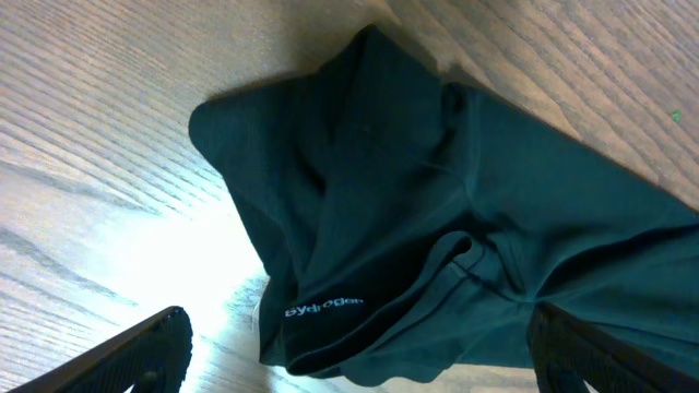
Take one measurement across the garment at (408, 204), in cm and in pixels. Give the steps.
True size: about 34.0 cm
Endpoints: (238, 210), (672, 197)
Apparent size = sqrt((672 - 238)^2 + (210 - 197)^2) = 434 px
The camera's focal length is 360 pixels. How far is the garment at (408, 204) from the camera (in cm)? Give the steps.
Depth = focal length * true size / apparent size = 360 * 34.0 / 434 = 28.2 cm
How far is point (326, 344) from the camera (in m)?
0.255
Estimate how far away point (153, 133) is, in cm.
22.4
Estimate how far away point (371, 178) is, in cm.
24.7
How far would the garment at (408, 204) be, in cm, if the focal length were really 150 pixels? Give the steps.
Depth = focal length * true size / apparent size = 150 * 34.0 / 434 = 11.8 cm
